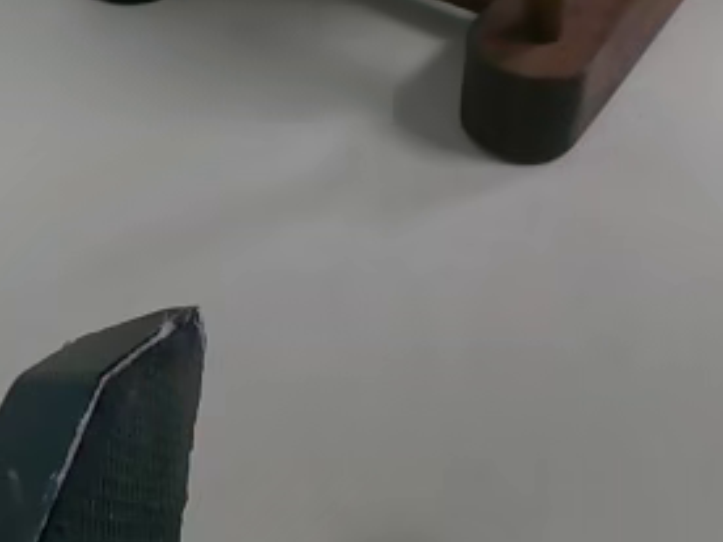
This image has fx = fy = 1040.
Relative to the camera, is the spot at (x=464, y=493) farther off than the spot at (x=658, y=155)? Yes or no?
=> No.
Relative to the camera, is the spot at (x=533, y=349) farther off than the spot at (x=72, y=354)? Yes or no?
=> Yes.
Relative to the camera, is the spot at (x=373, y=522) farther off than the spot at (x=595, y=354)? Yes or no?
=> No.
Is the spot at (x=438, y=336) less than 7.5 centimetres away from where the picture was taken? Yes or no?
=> No.
